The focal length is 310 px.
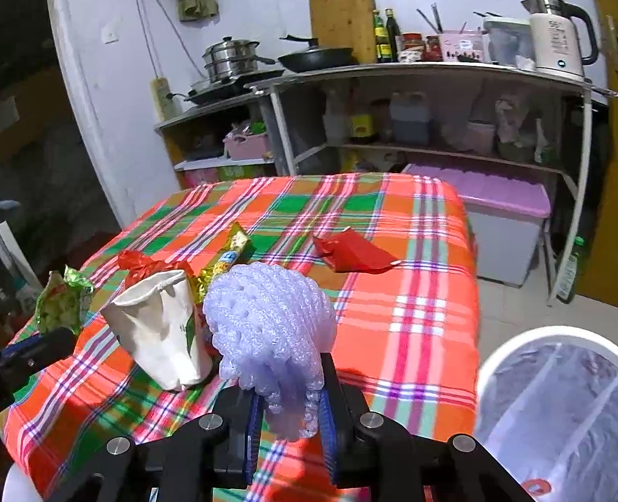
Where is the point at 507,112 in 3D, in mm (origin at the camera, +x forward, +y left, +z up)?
(763, -650, 470)

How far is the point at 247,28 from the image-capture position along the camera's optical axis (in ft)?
4.207

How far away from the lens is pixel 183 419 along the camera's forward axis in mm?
180

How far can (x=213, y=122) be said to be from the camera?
1339mm

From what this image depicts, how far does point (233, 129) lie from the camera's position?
3.930ft

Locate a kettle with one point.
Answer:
(558, 36)

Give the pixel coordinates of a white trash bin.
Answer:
[571, 430]

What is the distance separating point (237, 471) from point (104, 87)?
5.171ft

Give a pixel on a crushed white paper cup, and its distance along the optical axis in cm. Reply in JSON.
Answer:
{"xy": [162, 326], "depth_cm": 21.2}

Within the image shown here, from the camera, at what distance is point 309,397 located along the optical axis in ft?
0.309

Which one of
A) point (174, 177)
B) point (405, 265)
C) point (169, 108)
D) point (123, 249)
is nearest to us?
point (405, 265)

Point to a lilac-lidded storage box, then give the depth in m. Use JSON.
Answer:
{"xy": [506, 232], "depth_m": 0.813}

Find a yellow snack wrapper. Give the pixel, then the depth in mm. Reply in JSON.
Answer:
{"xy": [227, 257], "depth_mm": 318}

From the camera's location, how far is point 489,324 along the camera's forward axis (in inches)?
31.80

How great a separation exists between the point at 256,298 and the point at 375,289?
0.182 metres

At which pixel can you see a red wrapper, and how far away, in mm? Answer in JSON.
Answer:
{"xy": [354, 254], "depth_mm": 285}

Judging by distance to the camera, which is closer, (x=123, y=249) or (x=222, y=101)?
(x=123, y=249)

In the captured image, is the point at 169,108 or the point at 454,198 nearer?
the point at 454,198

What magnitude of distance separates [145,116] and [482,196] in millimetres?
1464

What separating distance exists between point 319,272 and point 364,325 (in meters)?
0.087

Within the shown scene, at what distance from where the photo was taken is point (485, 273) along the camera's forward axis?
94.5 cm

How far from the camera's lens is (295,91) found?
1.087m

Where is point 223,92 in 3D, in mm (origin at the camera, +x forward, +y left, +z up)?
(1072, 324, 648)
